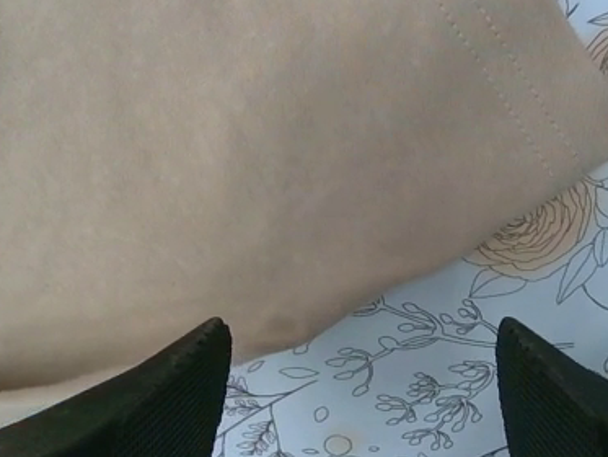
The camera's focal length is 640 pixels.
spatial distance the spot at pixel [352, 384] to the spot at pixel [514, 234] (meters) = 0.067
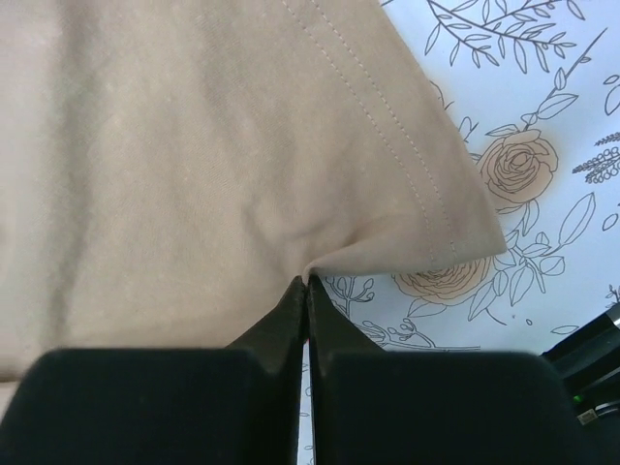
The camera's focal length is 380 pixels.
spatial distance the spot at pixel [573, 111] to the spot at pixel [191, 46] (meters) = 0.125
